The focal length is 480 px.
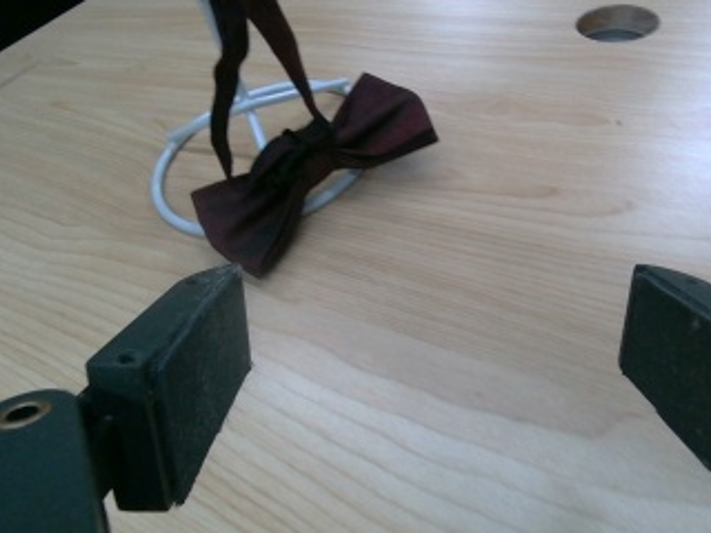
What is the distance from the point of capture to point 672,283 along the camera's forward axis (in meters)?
0.082

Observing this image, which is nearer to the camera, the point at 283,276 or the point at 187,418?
the point at 187,418

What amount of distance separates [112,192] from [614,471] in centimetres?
29.4

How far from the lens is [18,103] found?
1.368 feet

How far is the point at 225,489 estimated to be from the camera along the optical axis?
16.9cm

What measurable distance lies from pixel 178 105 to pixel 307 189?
17.4 centimetres

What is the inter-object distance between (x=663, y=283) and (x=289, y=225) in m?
0.166

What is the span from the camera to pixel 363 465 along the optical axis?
0.533 feet

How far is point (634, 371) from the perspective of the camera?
0.299 feet

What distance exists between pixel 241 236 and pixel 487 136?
0.448ft

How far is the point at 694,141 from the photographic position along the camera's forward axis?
8.47 inches

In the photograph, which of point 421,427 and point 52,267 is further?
point 52,267

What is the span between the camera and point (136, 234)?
0.877ft

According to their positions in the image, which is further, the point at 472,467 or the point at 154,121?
the point at 154,121

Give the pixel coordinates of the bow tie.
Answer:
[309,167]

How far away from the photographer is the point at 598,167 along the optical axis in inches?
8.64

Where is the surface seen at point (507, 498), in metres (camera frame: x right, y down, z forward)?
(0.047, 0.071, 0.144)

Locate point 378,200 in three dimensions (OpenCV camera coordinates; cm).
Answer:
(1.2, -3.3, 24.1)
